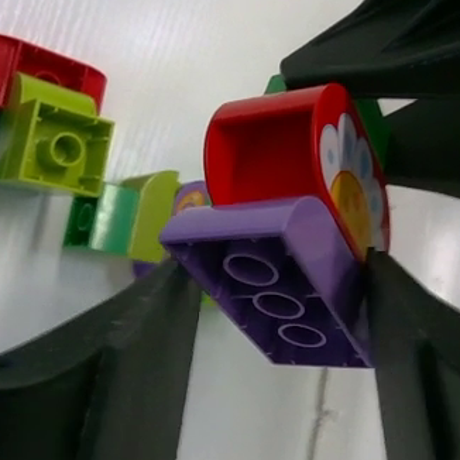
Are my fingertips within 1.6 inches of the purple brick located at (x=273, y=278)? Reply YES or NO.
YES
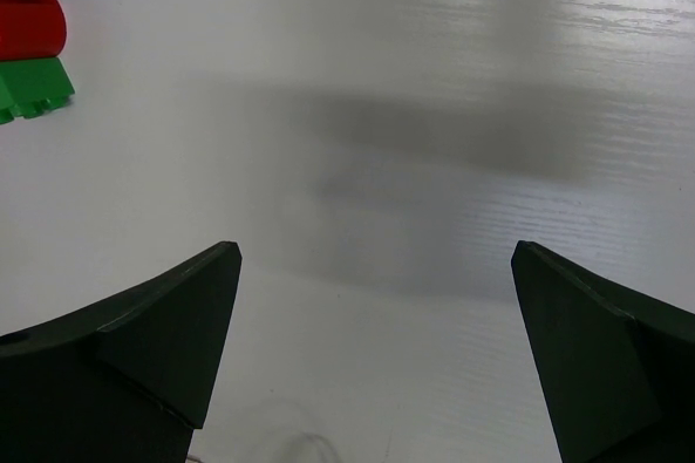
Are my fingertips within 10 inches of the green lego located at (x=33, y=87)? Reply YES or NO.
YES
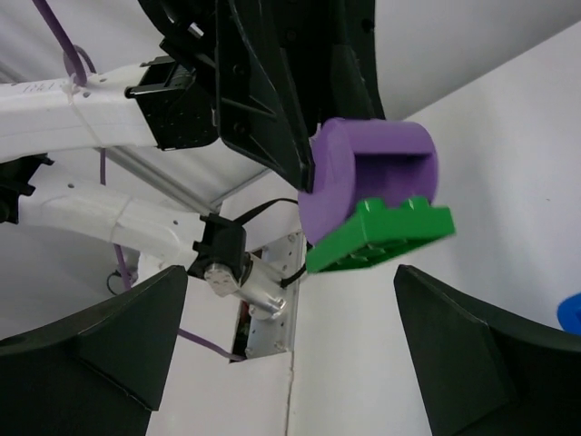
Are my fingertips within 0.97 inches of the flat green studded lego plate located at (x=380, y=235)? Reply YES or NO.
NO
